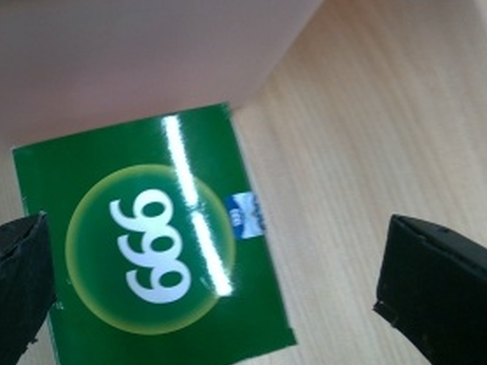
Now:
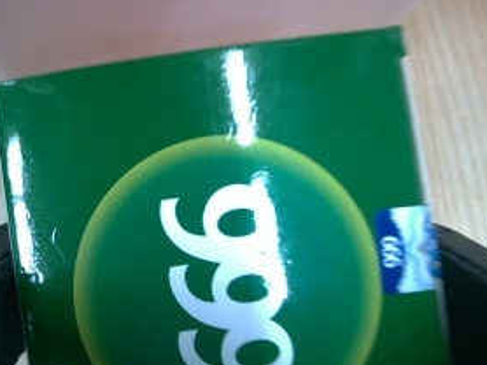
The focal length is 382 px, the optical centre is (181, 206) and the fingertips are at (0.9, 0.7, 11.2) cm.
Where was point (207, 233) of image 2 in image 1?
[136, 216]
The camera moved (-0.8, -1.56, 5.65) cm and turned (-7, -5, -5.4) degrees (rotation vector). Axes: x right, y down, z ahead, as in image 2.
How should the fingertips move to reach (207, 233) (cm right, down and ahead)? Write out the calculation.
Match in image 1: (136, 216)
Lens distortion: small
Corrected for the turn = (136, 216) rotated by (7, 5, 5.4) degrees = (171, 167)
Shift in y = 167 - 233 = -66 px
Pixels from centre = 167 - 206 = -39 px
Depth = (focal length × move down - pixels from centre × move ahead) / shift = (382 × (-1.56) - (-39) × 5.65) / (-66) = (-595.92 - (-220.35)) / (-66) = -375.57 / (-66) = 5.7 cm
Right of the camera = (x - centre x) × depth / focal length = (207 - 181) × 5.7 / 382 = 0.4 cm
Down from the camera = (y - centre y) × depth / focal length = (233 - 206) × 5.7 / 382 = 0.4 cm
From the fingertips = (right, down, depth) - fingertips = (0.4, 0.4, 5.7) - (0.9, 0.7, 11.2) = (-0.5, -0.3, -5.5) cm
Would the fingertips close on that exact spot? no
